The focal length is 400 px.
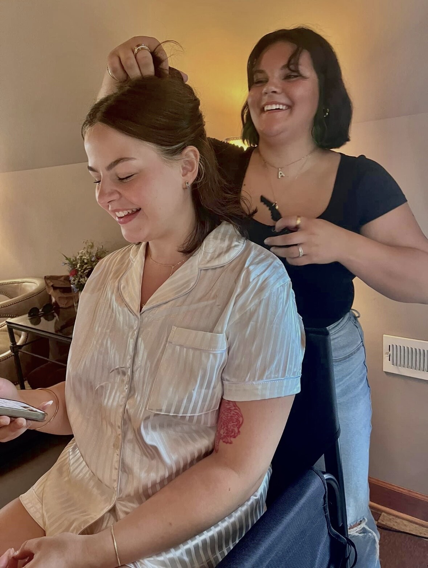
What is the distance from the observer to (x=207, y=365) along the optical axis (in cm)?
76

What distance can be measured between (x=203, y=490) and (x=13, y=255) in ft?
7.22

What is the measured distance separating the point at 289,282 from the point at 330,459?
0.38 meters

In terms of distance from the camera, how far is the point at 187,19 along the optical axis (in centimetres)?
126

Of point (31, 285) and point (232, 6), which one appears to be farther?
point (31, 285)

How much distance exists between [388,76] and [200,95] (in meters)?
0.52

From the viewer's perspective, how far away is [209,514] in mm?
693

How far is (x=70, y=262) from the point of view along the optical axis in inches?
75.7

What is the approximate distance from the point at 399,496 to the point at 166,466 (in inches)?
34.8

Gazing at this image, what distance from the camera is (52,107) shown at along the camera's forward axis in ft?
6.14

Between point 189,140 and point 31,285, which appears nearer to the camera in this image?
point 189,140

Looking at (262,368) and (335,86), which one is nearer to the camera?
(262,368)

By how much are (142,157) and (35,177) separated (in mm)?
1691

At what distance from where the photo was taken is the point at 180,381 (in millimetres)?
774

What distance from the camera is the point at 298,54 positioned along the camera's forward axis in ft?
3.08

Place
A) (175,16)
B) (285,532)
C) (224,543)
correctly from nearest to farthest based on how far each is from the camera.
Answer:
(285,532), (224,543), (175,16)

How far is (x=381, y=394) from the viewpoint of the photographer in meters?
1.18

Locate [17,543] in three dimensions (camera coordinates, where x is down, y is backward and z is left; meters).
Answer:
(0.53, -0.83, 0.40)

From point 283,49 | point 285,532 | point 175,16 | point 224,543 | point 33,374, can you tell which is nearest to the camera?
point 285,532

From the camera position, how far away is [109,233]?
6.55ft

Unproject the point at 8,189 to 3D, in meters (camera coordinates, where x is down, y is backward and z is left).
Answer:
(-0.55, -2.36, 1.20)

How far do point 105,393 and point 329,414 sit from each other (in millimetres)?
467

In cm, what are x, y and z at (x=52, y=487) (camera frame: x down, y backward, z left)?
(45, -90, 36)
